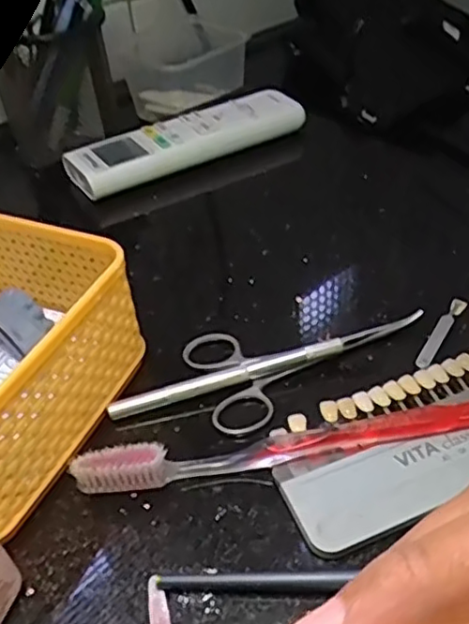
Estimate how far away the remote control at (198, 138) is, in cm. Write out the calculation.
Edges: (70, 180), (299, 104)
Physical size across the view ~ 17.4 cm
Size in the image = sqrt((299 - 70)**2 + (180 - 104)**2) = 241 px
Focal length ~ 640 px
Depth = focal length * physical size / size in the image = 640 * 17.4 / 241 = 46.2 cm
